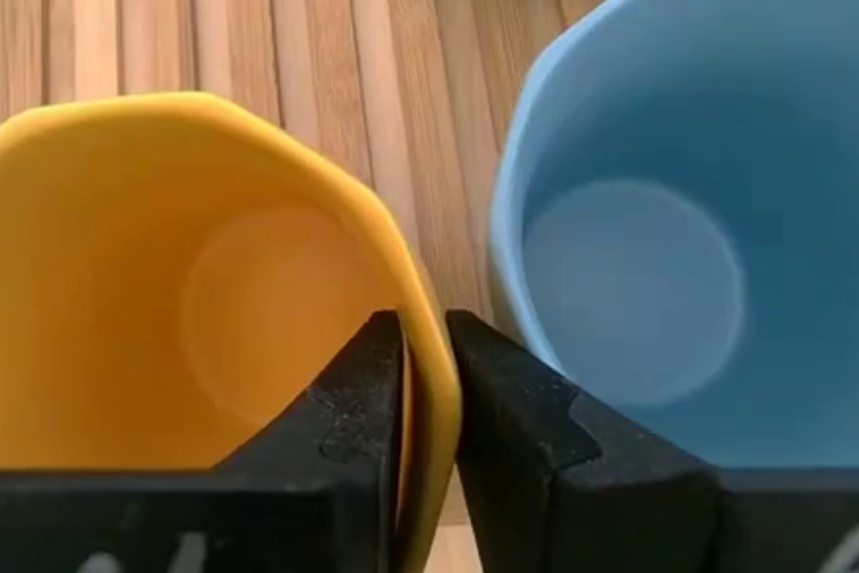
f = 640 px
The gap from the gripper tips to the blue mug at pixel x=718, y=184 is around 9.8 cm.
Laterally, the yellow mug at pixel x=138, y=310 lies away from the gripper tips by 6.1 cm to the left.
